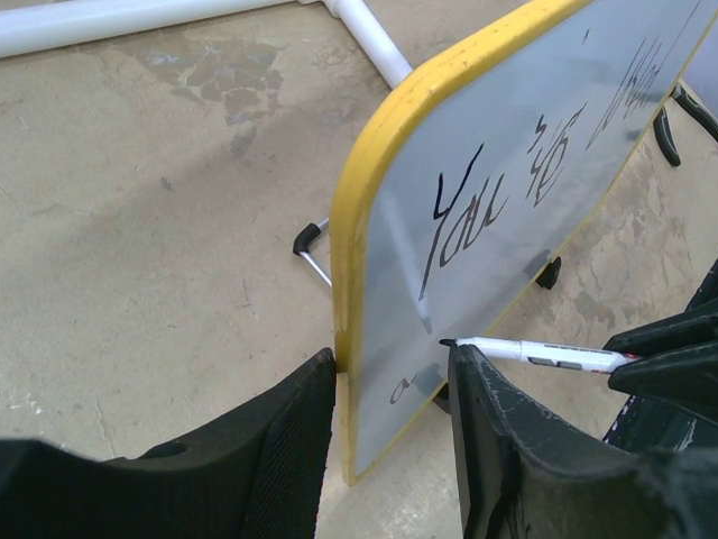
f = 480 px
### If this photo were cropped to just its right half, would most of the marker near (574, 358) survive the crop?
yes

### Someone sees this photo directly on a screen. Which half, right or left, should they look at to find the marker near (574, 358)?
right

